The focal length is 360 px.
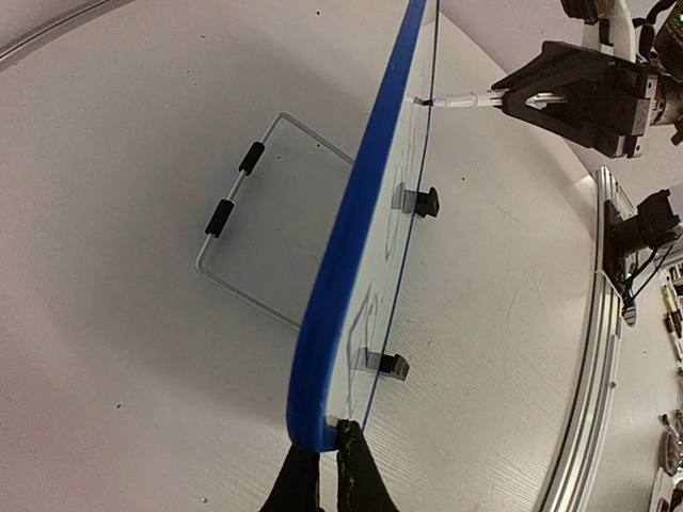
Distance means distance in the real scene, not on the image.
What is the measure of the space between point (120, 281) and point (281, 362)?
4.84 inches

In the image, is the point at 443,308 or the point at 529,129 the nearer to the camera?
the point at 443,308

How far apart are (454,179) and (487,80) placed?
0.282m

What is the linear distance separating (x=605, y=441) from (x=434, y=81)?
0.563 m

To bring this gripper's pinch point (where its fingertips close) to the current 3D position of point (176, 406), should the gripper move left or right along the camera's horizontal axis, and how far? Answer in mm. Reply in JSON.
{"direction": "left", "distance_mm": 99}

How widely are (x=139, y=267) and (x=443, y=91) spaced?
0.431 metres

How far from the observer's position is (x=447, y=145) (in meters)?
0.406

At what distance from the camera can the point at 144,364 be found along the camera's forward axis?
0.202 metres

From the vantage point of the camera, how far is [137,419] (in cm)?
18.8

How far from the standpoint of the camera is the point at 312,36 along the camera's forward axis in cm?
37.6

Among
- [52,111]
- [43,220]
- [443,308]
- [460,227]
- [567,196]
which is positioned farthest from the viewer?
[567,196]

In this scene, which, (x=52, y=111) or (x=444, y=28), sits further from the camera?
(x=444, y=28)

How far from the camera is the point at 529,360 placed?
35.0 cm

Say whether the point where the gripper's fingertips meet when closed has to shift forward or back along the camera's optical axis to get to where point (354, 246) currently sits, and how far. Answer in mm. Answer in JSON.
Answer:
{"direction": "back", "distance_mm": 35}

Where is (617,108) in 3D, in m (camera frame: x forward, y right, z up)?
(0.181, 0.193, 0.096)

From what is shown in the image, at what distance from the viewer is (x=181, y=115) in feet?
0.889

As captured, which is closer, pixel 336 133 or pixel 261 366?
pixel 261 366

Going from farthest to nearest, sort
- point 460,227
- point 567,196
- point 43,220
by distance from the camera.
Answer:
point 567,196, point 460,227, point 43,220

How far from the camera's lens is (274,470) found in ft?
0.695

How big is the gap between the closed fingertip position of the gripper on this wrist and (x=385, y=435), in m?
0.190

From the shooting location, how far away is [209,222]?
0.247m

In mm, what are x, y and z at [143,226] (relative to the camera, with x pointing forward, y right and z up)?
(230, -132, 16)

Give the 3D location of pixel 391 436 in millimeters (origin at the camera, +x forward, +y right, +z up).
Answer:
(256, 46, -146)

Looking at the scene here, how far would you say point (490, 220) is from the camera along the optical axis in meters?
0.395

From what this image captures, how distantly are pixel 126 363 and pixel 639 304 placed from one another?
806mm

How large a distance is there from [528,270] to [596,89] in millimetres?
260

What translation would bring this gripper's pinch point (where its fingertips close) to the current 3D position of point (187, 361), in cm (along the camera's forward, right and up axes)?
(12.1, -9.4, -2.0)
